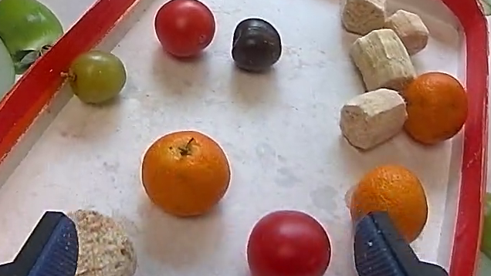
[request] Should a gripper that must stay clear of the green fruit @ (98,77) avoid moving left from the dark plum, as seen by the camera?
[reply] Yes
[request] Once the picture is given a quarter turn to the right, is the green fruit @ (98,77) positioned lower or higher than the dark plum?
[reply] Higher
